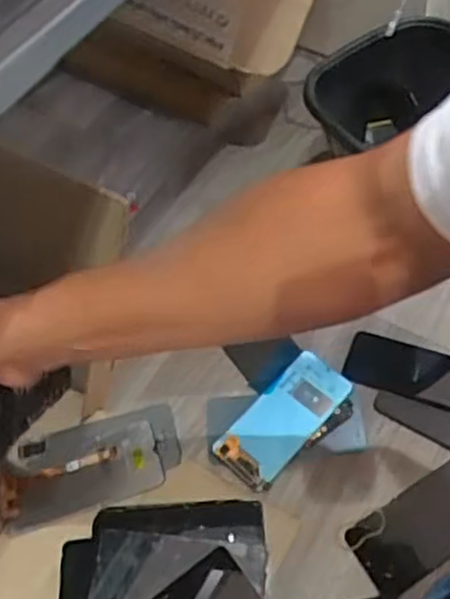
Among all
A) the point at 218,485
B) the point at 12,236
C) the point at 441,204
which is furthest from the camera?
the point at 218,485

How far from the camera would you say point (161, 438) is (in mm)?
757

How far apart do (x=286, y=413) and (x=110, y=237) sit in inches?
10.40

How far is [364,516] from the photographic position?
0.71m

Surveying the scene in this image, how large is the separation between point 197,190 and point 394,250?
1.922 ft

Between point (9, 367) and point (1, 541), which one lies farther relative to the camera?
point (1, 541)

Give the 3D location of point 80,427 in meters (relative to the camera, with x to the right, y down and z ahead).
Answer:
(-0.146, 0.130, 0.765)

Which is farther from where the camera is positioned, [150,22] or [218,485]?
[150,22]

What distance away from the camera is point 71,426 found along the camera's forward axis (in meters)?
0.77

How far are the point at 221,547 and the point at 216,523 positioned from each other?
25 millimetres

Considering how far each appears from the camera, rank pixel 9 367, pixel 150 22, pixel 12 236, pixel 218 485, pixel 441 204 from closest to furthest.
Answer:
1. pixel 441 204
2. pixel 9 367
3. pixel 12 236
4. pixel 218 485
5. pixel 150 22

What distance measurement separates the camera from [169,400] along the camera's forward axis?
78.2 centimetres

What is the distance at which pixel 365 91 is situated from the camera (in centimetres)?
78.9

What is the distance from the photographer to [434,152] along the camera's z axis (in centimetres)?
31.5

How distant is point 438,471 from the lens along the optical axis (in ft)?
2.38

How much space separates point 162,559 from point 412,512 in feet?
0.80

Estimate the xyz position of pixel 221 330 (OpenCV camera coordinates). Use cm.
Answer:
(-0.1, 1.9, 44.0)

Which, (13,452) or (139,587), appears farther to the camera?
(13,452)

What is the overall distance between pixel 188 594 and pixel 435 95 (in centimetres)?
58.1

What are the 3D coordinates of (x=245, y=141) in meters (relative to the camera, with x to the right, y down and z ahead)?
(0.030, -0.227, 1.019)

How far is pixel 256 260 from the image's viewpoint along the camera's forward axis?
0.40m

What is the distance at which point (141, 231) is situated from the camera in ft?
3.06

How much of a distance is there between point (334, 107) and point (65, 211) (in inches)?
13.22
